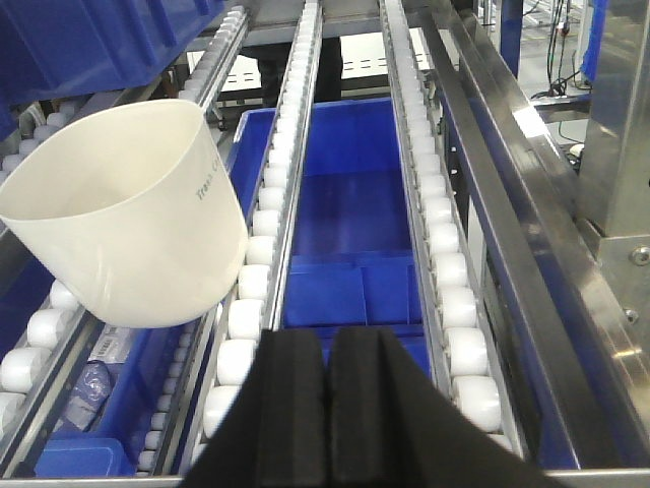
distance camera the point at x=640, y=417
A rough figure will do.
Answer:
~24 centimeters
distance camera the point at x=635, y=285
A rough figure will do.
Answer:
~33 centimeters
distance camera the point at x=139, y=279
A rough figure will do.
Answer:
~32 centimeters
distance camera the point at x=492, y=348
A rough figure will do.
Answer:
~32 centimeters
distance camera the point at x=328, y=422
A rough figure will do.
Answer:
~8 centimeters
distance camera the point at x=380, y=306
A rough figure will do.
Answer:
~78 centimeters
